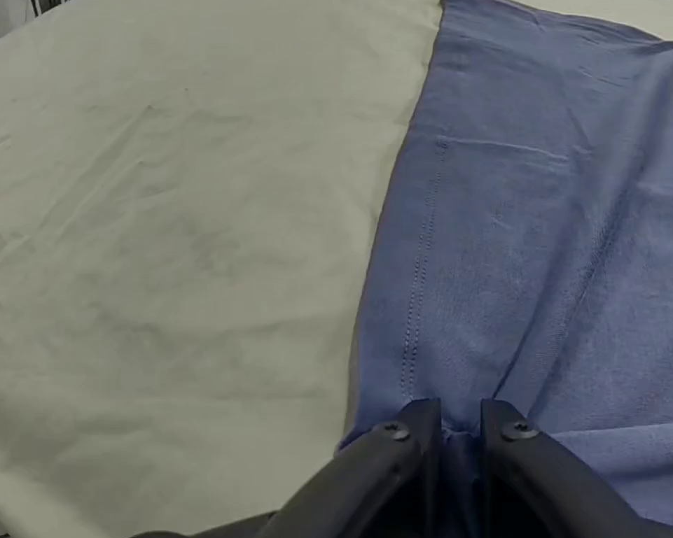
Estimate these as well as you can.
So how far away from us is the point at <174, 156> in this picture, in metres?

The point at <174, 156> sits about 0.188 m away.

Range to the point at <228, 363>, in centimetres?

Looks like 12.3 cm.

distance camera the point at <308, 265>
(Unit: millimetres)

It's about 142 mm away.

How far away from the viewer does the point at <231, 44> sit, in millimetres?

278 mm from the camera.

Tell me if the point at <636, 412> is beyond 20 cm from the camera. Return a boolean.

false

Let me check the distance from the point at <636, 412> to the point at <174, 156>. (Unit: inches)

Best guess: 9.1 in.

